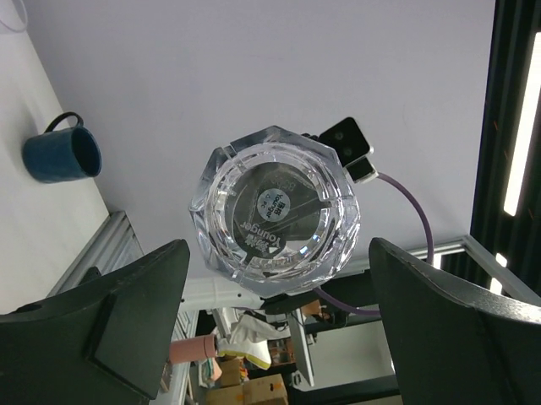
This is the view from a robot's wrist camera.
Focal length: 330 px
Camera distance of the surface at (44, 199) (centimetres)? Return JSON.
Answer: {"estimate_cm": 56}
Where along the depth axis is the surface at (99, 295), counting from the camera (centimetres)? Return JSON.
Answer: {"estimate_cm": 8}
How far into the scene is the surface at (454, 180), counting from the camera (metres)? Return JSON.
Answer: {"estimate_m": 0.87}
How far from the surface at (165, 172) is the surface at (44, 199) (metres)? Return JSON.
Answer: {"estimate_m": 0.28}
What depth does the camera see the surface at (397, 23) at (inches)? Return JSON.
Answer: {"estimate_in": 27}
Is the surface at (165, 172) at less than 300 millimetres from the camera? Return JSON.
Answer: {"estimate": false}
